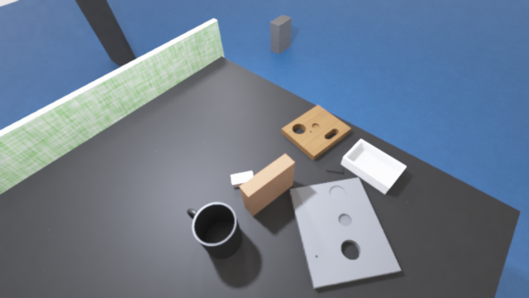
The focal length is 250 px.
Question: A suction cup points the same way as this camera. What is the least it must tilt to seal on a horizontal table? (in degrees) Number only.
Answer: 37

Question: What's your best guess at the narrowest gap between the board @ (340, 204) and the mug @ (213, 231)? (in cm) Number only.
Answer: 12.8

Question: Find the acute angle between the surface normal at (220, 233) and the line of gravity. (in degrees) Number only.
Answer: 0

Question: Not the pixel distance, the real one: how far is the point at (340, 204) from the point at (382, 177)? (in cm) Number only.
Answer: 14.0

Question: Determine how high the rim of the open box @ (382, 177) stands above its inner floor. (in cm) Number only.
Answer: 2.6

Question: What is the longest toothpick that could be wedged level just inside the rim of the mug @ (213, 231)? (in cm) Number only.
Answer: 7.9

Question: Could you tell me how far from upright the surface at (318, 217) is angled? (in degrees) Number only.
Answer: 90

